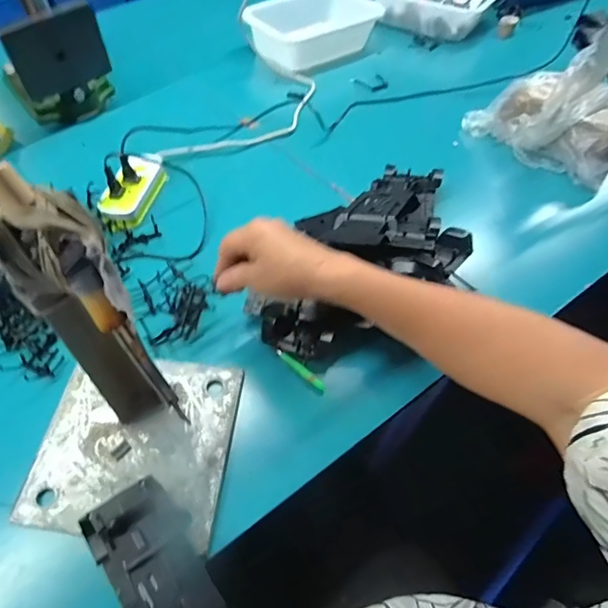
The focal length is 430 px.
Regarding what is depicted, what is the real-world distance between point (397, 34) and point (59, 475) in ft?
3.60

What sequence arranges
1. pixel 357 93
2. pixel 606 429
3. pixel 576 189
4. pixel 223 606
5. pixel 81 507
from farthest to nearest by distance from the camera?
pixel 357 93 > pixel 576 189 > pixel 81 507 > pixel 223 606 > pixel 606 429

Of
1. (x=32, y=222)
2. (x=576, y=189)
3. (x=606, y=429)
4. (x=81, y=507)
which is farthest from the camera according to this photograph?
(x=576, y=189)

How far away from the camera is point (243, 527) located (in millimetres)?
373

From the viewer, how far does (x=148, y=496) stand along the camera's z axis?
35.1cm

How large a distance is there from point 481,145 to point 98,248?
0.74m

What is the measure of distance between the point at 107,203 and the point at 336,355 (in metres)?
0.40

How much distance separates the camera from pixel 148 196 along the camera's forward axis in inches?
25.07

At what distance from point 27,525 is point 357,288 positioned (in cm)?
37.5

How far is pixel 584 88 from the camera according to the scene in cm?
74.7

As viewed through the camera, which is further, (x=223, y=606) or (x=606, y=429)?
(x=223, y=606)

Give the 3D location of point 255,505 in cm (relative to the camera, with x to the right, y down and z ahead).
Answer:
(-4.8, 19.7, 39.0)

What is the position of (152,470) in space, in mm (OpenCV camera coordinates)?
(-152, 167, 392)

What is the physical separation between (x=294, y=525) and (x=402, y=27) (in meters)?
1.06

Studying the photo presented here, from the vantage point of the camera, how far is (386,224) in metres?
0.55

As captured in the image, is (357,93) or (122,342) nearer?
(122,342)

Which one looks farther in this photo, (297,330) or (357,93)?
(357,93)

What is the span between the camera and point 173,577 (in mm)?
316

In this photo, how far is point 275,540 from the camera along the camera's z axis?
61.1cm

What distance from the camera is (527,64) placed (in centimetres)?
96.0

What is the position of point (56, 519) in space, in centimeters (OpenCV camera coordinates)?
(-23.5, 20.5, 35.5)

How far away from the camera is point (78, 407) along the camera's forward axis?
0.43 metres

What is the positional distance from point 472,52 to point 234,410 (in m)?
0.96
